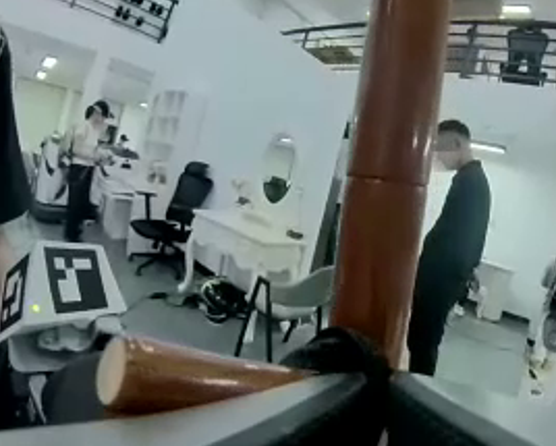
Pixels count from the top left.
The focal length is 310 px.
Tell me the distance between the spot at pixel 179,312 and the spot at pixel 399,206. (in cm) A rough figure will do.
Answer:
Just about 286 centimeters.
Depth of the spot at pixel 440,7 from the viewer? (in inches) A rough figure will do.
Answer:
About 4 inches from the camera.
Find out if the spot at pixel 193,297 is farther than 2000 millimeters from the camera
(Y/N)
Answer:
Y
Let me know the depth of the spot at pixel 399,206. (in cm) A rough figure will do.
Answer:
I'd estimate 10 centimeters.
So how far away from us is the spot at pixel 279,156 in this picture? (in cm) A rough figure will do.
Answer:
Estimated at 282 centimeters.
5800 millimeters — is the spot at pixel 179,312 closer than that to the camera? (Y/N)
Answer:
Y
